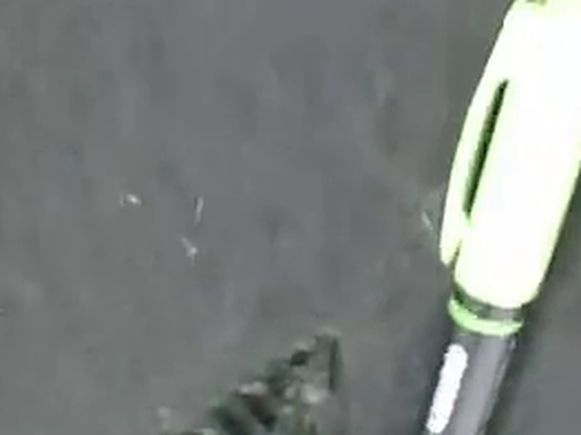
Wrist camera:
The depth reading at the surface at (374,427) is 6.3 inches.
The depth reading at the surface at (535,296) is 5.7 inches.
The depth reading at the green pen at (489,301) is 5.3 inches.
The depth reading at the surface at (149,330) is 6.3 inches.
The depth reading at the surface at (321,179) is 5.6 inches.
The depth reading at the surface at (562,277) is 5.6 inches.
